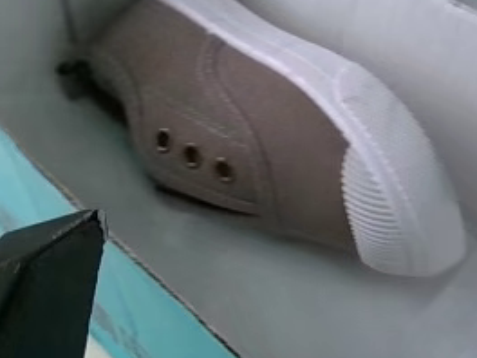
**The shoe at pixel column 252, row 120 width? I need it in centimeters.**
5.2 centimeters

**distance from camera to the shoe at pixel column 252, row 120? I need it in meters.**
0.197 meters

